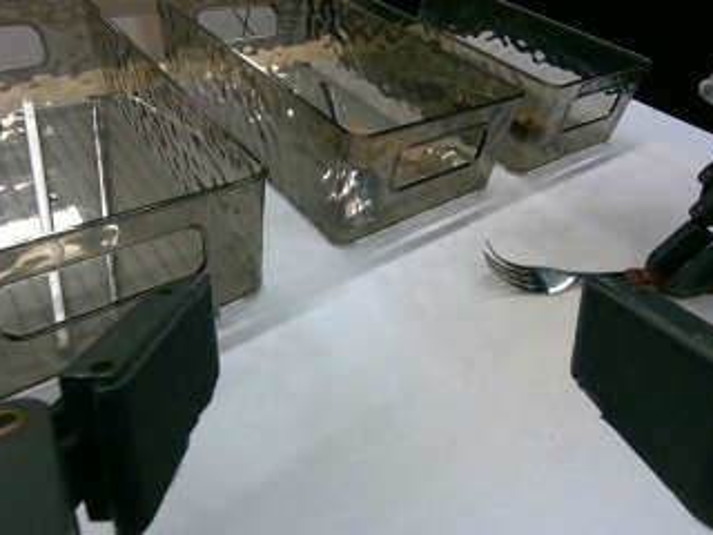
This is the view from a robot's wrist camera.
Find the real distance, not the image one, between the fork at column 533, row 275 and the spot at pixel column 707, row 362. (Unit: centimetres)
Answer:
24.2 cm
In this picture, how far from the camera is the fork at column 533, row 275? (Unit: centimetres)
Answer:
30.1 cm
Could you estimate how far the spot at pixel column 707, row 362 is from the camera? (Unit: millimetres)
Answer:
67 mm
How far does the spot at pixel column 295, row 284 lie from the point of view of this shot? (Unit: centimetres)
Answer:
27.3 cm
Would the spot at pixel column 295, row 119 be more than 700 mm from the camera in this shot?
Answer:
Nope
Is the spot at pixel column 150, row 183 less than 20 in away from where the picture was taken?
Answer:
Yep
